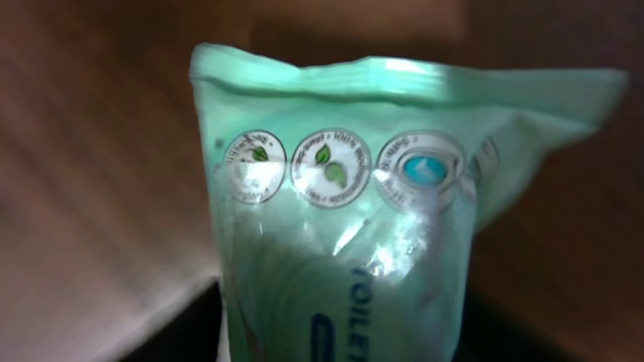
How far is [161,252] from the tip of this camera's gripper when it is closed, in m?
0.050

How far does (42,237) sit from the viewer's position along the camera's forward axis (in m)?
0.101

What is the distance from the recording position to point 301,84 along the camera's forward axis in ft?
0.266

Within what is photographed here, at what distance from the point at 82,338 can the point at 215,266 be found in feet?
0.167

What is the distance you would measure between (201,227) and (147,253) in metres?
0.019

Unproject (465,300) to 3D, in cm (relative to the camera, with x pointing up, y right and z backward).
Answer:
(-2.6, 3.2, -7.1)

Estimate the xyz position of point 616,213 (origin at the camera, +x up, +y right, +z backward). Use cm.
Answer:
(-1.0, 8.4, -9.2)

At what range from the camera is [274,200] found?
0.210 ft

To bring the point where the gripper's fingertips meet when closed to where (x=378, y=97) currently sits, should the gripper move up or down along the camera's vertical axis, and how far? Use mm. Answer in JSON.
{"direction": "up", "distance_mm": 55}

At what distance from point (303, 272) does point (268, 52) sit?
0.208 ft

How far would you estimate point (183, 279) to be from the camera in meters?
0.099

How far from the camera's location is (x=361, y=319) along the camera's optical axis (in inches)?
2.38

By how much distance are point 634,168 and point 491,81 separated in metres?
0.050

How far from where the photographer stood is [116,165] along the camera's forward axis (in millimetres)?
98

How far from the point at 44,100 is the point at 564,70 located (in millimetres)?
151

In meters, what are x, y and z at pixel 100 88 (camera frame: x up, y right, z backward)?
(0.027, -0.065, -0.097)

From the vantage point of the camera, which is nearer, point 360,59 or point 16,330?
point 360,59

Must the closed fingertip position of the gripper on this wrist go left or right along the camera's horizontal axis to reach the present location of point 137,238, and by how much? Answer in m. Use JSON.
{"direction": "left", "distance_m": 0.055}

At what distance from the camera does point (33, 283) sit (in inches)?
4.03

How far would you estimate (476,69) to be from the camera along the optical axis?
0.272 feet

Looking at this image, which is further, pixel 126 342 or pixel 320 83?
pixel 126 342

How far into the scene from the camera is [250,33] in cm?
9.3

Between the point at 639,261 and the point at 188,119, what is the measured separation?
0.136 meters

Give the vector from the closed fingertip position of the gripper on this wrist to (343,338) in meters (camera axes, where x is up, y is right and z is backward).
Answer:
(0.005, 0.005, 0.034)
